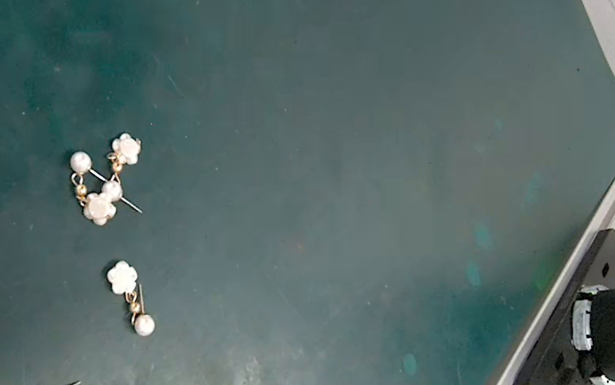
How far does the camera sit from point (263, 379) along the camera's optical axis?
0.24 m

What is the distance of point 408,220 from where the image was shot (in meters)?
0.33

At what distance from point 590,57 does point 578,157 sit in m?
0.12

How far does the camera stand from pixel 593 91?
55.8 cm

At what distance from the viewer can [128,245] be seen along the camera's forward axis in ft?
0.68

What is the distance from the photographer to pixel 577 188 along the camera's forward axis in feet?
1.62

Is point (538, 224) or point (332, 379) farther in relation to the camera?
point (538, 224)

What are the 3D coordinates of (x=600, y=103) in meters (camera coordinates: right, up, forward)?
(0.266, 0.073, 0.562)

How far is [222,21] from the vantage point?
10.54 inches

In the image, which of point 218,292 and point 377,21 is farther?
point 377,21

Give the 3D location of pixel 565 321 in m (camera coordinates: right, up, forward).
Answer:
(0.181, -0.090, 0.409)

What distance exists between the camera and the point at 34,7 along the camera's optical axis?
204mm

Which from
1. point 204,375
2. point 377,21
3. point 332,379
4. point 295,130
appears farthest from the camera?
point 377,21

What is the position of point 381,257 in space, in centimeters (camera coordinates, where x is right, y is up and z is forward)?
(3.9, -3.5, 30.8)

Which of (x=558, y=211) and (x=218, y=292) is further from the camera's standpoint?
(x=558, y=211)

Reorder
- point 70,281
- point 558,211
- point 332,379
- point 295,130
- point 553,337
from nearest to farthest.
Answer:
point 70,281
point 332,379
point 295,130
point 553,337
point 558,211

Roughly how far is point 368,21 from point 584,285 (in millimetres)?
260

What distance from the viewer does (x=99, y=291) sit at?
0.19 m

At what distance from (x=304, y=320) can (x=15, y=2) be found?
0.18 metres

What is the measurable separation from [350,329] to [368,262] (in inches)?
1.48

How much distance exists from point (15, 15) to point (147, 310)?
11.8 centimetres

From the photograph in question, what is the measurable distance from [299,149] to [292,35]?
0.196ft

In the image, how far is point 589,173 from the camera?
51.6 centimetres
